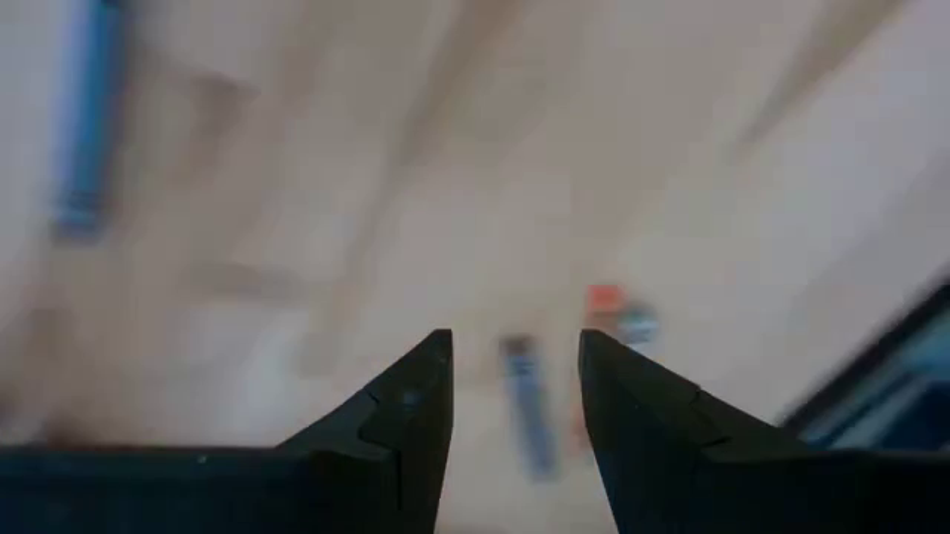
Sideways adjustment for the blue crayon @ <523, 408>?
1.0 centimeters right
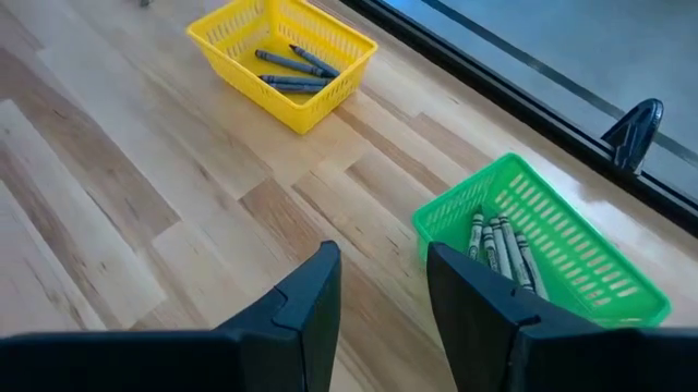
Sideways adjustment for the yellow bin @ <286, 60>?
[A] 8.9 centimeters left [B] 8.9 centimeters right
A
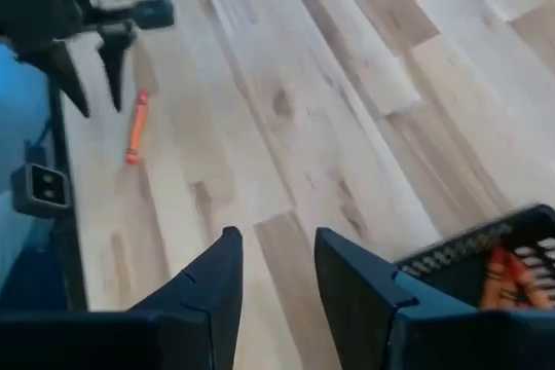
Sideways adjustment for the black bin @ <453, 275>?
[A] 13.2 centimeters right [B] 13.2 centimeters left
A
